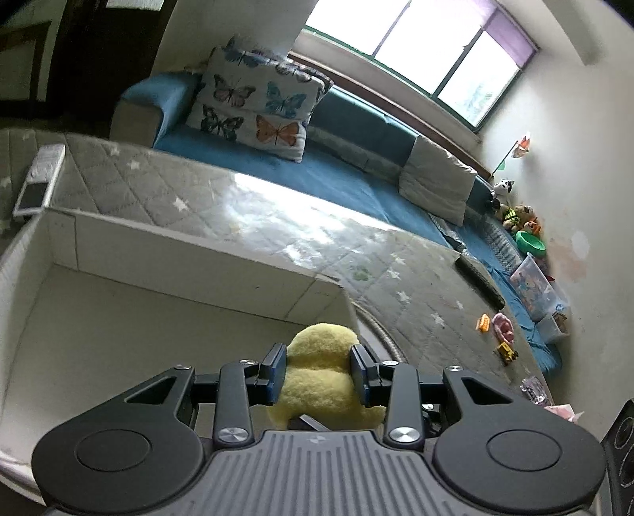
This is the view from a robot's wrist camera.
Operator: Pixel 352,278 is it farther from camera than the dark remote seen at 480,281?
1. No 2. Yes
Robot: 1.
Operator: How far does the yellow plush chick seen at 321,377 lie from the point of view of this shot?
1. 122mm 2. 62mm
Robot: 1.
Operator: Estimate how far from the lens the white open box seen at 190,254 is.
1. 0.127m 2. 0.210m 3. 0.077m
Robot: 2.
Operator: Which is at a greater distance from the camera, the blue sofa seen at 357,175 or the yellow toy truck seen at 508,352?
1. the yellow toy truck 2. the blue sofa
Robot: 2.
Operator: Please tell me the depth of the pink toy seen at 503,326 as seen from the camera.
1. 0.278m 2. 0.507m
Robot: 2.
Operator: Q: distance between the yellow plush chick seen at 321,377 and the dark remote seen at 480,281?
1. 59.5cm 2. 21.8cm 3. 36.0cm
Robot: 1.
